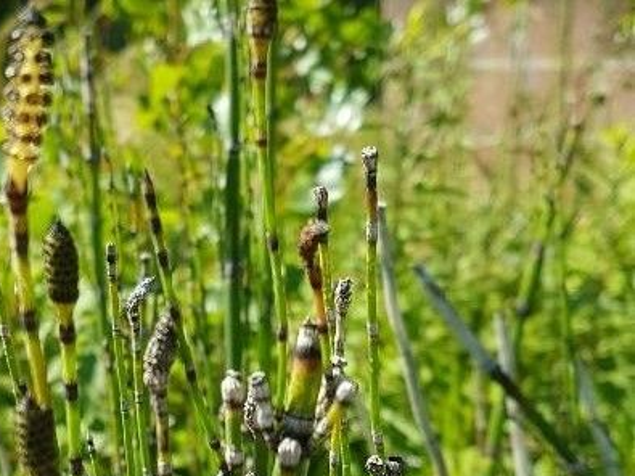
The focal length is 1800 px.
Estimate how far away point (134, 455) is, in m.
0.423
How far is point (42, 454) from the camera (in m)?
0.326
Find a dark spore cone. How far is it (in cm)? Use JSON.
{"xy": [37, 443], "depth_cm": 32.4}
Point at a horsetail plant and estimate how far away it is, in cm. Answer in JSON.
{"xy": [20, 164], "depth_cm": 33.9}
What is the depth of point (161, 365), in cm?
35.3
